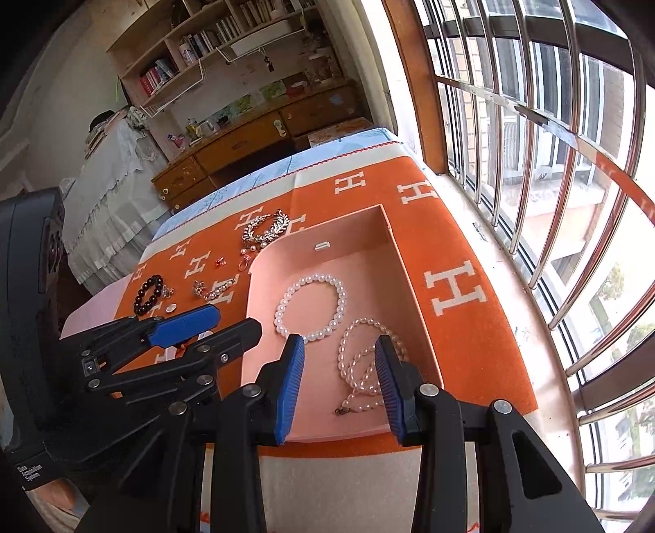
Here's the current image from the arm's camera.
Prompt: Calculate the distance from the spot at pixel 303,402 to the spot at pixel 178,332. Answer in cm.
Response: Roughly 10.8 centimetres

Prompt: Range to the spot at pixel 317,437? Answer in cm.
Response: Roughly 14.8 centimetres

Prompt: Say the depth of the spot at pixel 407,314. Answer in cm.
Response: Roughly 19.5 centimetres

Prompt: The spot at pixel 303,402 farther than the spot at pixel 178,332 by? Answer in cm.
Response: Roughly 3.4 centimetres

Prompt: For the log: distance between the spot at pixel 407,314 and the spot at pixel 496,125? Answer in cm.
Response: Roughly 54.4 centimetres

Prompt: I'd like the distance from the camera to the spot at pixel 470,164. Answer in cm.
Response: Roughly 74.6 centimetres

Prompt: What depth does the camera see the spot at pixel 496,125 at? Answer in cm.
Response: Roughly 41.2 centimetres

